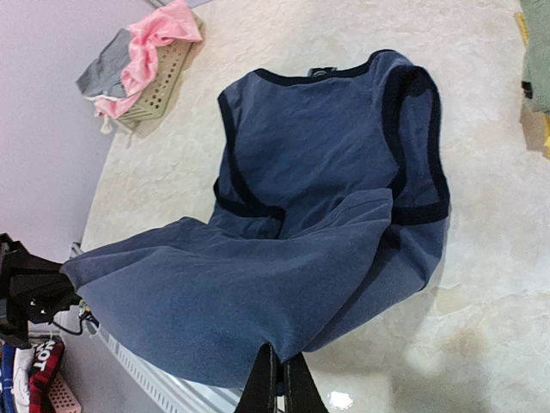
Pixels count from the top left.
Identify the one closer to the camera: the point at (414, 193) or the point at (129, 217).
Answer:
The point at (414, 193).
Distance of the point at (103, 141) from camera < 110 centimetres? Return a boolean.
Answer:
True
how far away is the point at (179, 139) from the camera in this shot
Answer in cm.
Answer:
50.8 centimetres.
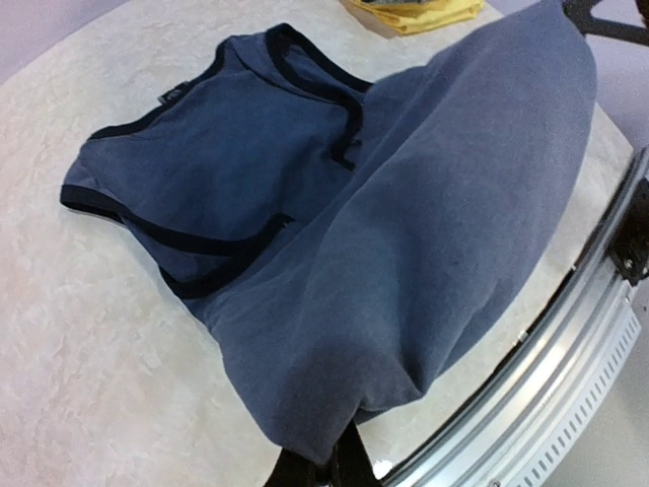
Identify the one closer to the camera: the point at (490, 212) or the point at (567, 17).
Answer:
The point at (490, 212).
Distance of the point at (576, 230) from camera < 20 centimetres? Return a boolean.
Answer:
False
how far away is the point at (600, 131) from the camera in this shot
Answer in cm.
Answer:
40.4 centimetres.
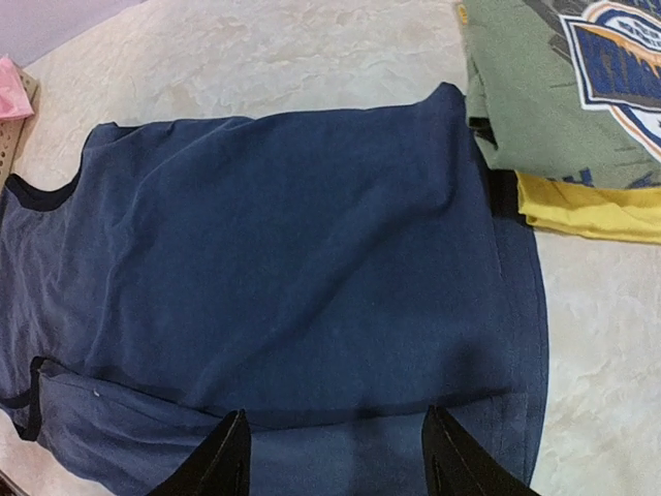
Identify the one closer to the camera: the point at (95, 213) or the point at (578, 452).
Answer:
The point at (578, 452).
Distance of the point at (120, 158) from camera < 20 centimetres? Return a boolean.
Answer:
False
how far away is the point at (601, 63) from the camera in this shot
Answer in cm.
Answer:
14.4 centimetres.
